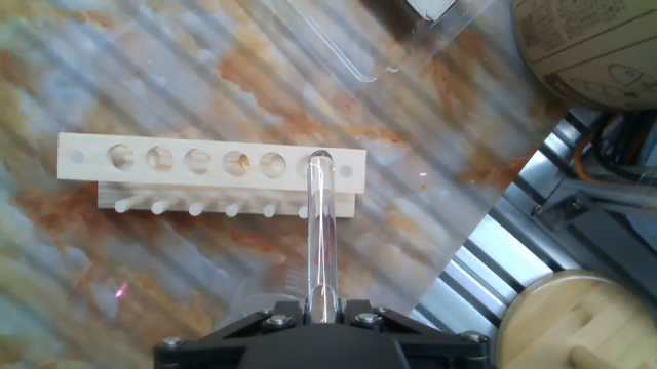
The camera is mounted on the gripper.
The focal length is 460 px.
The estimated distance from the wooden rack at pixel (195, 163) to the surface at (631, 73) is 32.9 centimetres.
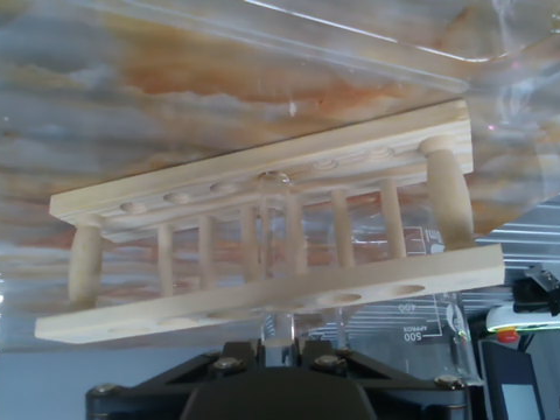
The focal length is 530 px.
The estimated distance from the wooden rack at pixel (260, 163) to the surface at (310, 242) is 17.2 centimetres.
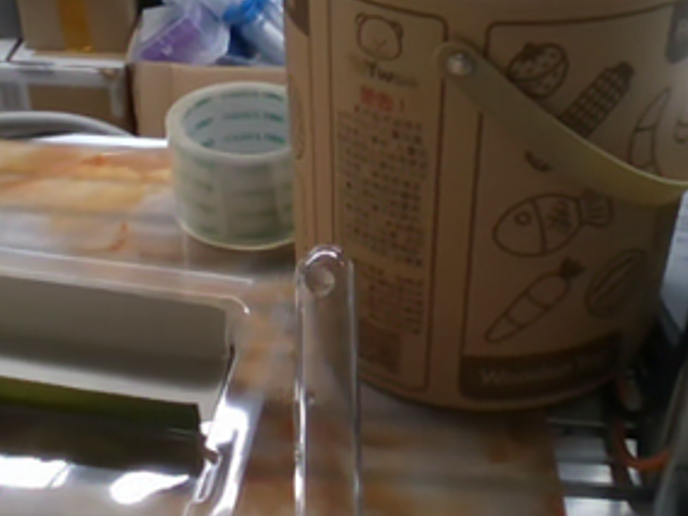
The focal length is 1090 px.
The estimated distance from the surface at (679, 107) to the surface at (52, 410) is 31.9 centimetres.
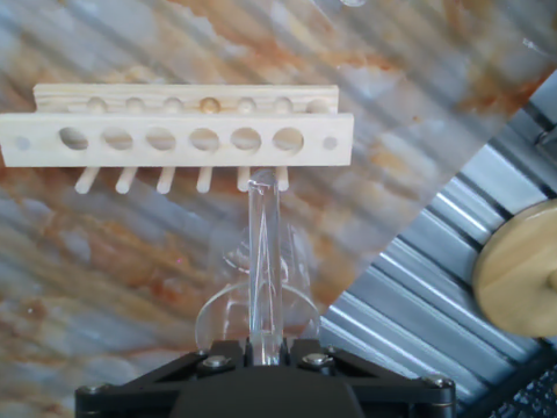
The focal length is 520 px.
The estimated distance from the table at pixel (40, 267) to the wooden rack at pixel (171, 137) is 23.3 centimetres.
